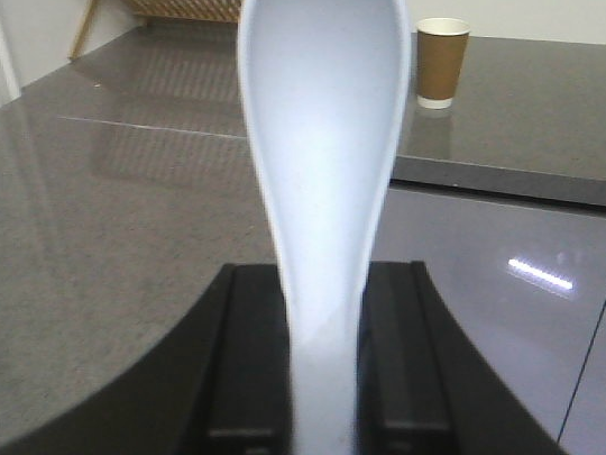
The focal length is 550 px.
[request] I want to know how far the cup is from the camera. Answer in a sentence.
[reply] The picture puts the cup at a depth of 84.2 cm.
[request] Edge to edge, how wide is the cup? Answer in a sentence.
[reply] The breadth of the cup is about 7.0 cm.
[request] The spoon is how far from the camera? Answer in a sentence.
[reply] The depth of the spoon is 12.4 cm.
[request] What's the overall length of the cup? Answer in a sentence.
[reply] The longest measurement of the cup is around 14.7 cm.
